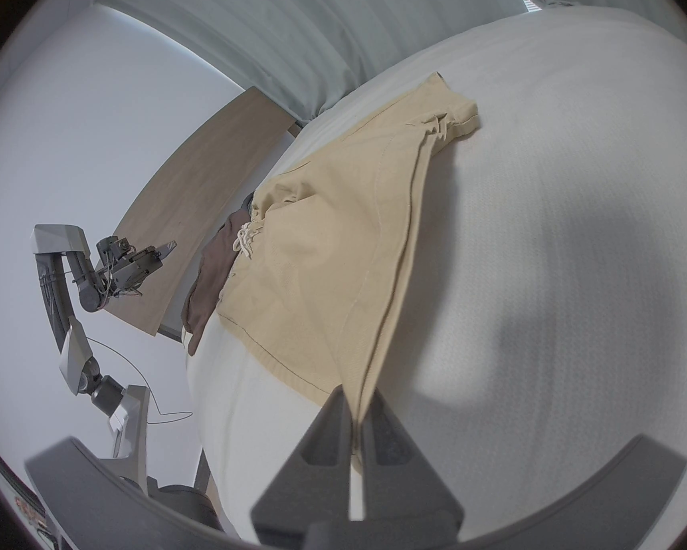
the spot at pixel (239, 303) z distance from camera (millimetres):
284
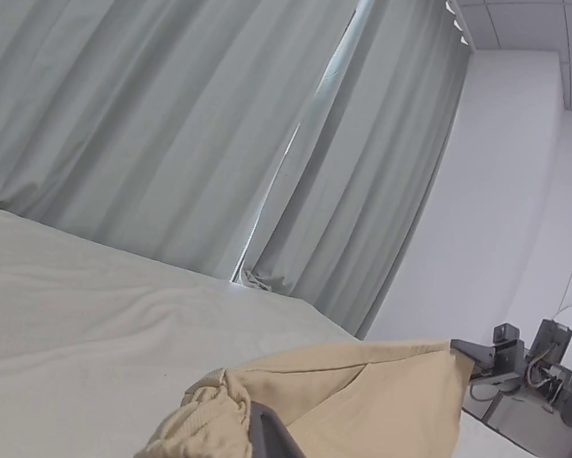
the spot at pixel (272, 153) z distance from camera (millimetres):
1323
